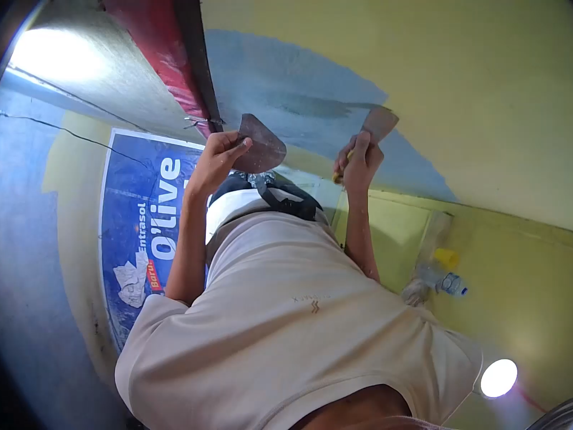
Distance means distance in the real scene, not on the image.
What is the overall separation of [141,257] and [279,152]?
2222mm

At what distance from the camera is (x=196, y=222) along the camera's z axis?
1.152 feet

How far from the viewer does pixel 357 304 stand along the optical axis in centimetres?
21.1

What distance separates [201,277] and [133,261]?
2.142 m

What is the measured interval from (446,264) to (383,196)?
0.733 metres

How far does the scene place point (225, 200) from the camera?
1.577ft

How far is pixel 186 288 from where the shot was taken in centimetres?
36.1

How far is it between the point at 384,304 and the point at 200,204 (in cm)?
30.7

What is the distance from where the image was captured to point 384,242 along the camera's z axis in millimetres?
1428

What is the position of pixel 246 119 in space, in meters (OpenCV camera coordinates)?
(-0.070, -0.159, 0.342)

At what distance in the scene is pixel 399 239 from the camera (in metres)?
1.291

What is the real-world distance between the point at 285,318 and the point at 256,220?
0.716 ft

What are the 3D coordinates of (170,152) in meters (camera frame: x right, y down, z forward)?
(-1.062, -0.557, 1.745)

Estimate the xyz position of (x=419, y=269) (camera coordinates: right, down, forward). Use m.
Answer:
(0.663, 0.278, 0.935)

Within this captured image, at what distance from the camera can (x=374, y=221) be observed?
1.522m

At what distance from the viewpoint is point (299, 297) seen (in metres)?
0.208

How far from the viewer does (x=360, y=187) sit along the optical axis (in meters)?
0.384

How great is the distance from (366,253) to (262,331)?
29.7cm
